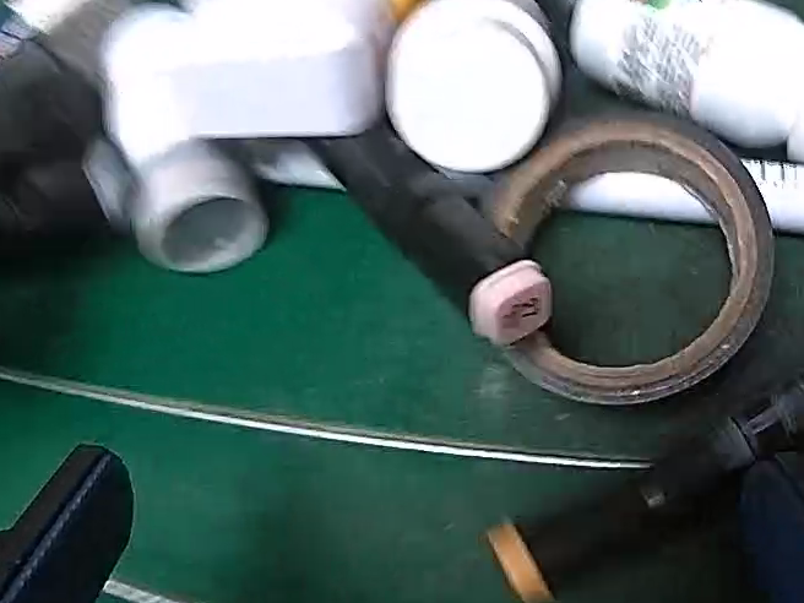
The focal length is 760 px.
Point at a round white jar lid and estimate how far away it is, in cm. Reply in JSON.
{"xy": [470, 92], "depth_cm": 14.9}
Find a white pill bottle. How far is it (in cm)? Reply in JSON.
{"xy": [726, 65], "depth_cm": 14.6}
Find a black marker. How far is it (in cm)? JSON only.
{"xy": [444, 215], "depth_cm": 14.4}
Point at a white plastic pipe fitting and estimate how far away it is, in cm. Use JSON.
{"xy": [183, 183], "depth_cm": 16.4}
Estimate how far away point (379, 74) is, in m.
0.157
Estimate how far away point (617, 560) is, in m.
0.123
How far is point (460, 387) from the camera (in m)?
0.150
